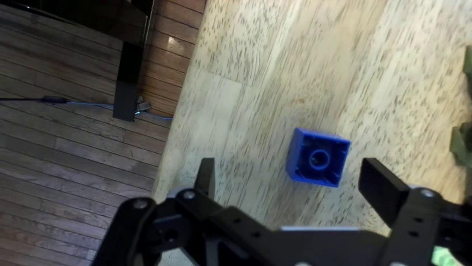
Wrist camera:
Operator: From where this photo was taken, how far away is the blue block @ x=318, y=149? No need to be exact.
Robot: 17 centimeters.
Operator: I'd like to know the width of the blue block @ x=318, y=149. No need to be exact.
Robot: 4 centimeters.
